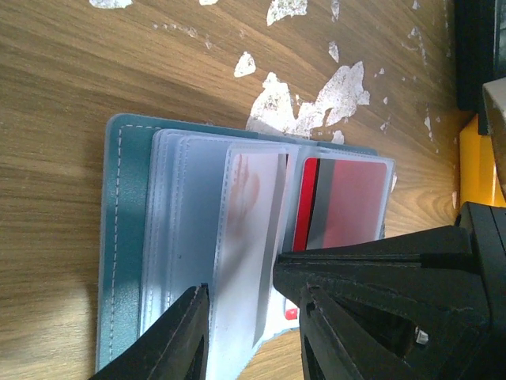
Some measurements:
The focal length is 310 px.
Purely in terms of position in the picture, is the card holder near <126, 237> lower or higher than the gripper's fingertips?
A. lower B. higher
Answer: B. higher
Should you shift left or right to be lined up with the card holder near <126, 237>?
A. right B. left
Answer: B. left
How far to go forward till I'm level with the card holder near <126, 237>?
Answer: 11 mm
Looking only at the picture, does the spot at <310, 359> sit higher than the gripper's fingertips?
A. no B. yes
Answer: A. no
